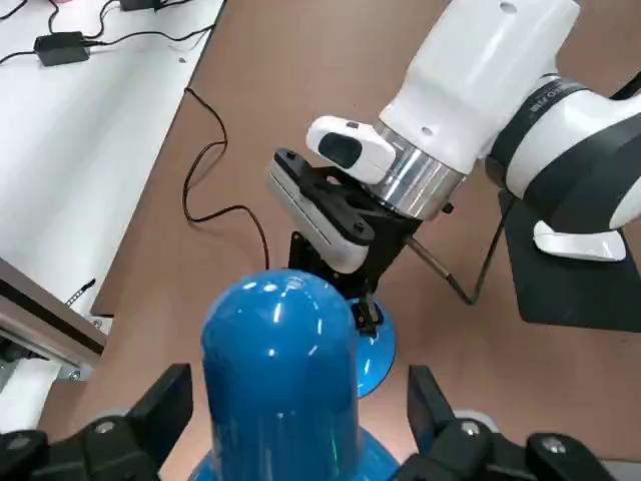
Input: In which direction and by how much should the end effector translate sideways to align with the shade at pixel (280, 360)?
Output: Left 0.004 metres.
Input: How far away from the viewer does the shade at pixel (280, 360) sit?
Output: 0.123 metres.
